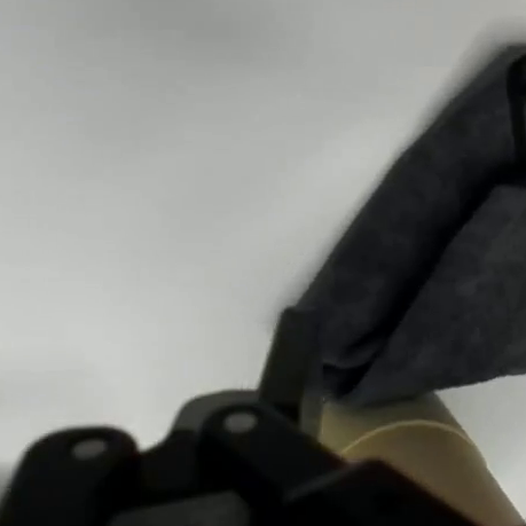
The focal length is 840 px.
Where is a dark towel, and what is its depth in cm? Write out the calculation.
Pixel: (456, 288)
Edge pixels: (403, 152), (516, 374)
Span in pixels = √((516 − 403)² + (374 − 152)²) = 249 px
Real span ≈ 12.4 cm
Distance from the camera = focal length × real span ÷ span in pixels = 840 × 12.4 ÷ 249 = 41.8 cm
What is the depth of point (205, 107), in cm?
37.5
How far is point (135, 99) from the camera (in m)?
0.36
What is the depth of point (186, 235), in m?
0.39
